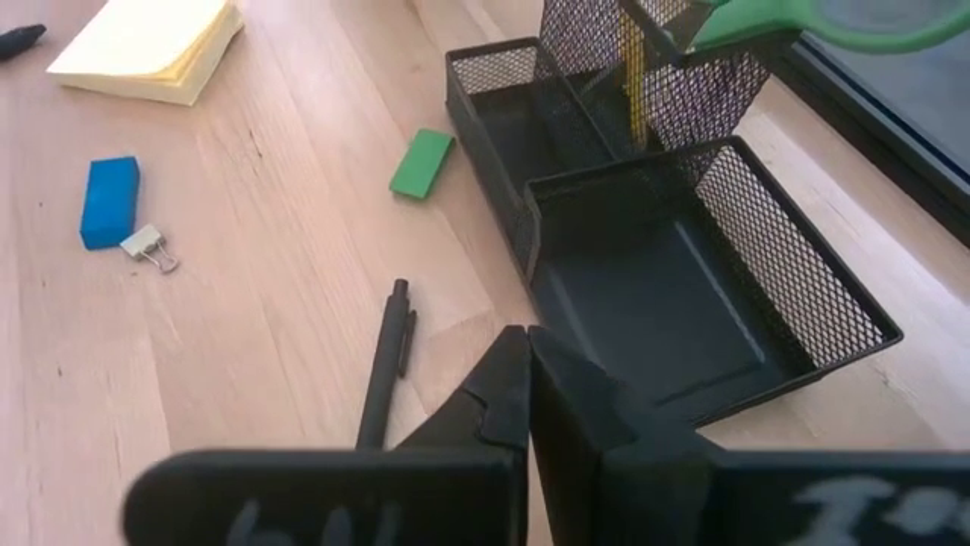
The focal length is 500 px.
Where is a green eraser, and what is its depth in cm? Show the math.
Location: (422, 161)
Endpoints: (404, 155), (440, 172)
Apparent span = √((440 - 404)² + (172 - 155)²) = 40 px
Actual span ≈ 2.2 cm
Depth = focal length × actual span / apparent span = 500 × 2.2 / 40 = 27.5 cm
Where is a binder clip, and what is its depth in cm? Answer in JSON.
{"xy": [147, 247], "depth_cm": 22.7}
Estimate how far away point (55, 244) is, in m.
0.227
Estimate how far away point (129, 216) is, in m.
0.232
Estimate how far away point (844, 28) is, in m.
0.153
